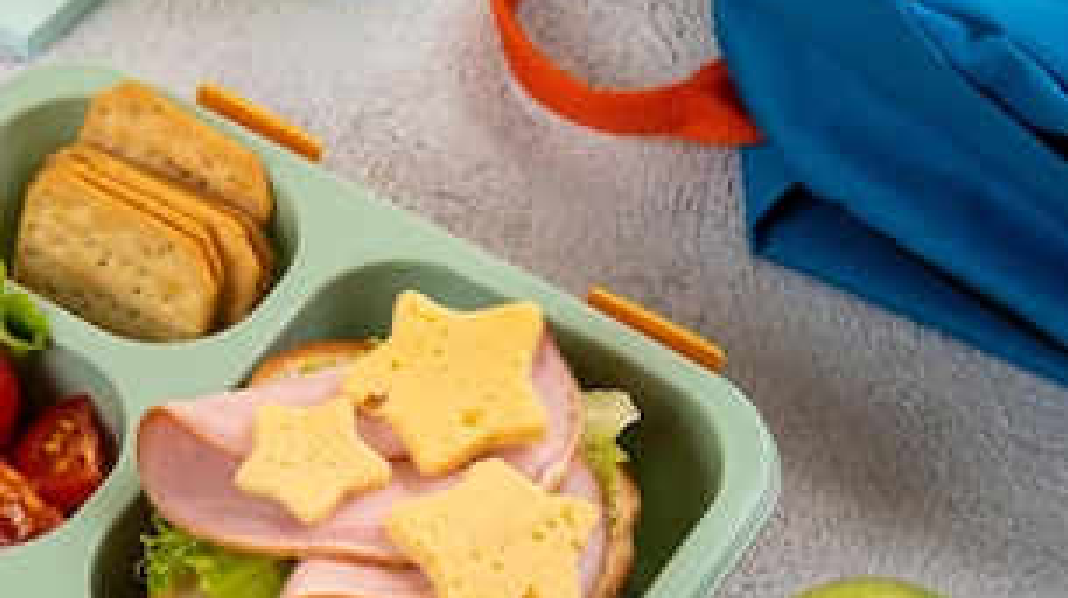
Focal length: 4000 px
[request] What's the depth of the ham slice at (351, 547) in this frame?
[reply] 85.2 cm
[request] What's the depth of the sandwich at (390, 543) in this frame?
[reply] 85.6 cm
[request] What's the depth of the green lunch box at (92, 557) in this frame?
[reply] 87.4 cm
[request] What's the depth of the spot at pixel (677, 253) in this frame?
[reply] 99.9 cm
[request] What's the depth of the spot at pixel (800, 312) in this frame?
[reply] 99.0 cm
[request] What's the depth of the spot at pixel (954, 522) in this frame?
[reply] 95.7 cm
